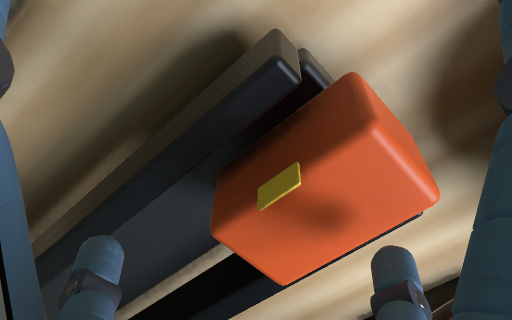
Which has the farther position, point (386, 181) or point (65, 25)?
point (65, 25)

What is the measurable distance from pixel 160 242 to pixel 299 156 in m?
0.174

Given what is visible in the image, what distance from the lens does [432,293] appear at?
38.0 cm

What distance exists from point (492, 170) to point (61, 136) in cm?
29.1

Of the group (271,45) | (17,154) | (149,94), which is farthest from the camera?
(17,154)

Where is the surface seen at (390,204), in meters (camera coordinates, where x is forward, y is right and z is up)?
(0.191, 0.062, -0.020)

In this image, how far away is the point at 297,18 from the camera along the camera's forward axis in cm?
24.2

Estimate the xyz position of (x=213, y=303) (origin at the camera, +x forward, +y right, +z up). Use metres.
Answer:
(0.303, -0.031, -0.104)

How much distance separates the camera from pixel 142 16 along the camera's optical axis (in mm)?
243

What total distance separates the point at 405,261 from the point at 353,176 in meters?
0.041

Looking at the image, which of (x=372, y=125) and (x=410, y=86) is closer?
(x=372, y=125)

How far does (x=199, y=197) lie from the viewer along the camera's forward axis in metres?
0.292

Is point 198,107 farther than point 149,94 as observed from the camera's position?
No

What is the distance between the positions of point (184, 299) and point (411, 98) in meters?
0.228

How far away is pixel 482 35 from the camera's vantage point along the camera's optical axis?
24.5 centimetres

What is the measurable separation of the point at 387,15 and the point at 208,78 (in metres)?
0.113

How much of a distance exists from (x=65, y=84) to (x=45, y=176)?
8.5 cm

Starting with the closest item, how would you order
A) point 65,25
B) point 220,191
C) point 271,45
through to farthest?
point 271,45 < point 220,191 < point 65,25

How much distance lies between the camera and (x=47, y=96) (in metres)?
0.276

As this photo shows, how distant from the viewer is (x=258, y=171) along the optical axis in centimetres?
20.8

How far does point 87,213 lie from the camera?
0.254 meters

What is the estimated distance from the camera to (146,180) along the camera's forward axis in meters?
0.232

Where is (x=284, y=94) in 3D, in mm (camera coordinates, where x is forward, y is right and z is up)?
(199, 14, 31)
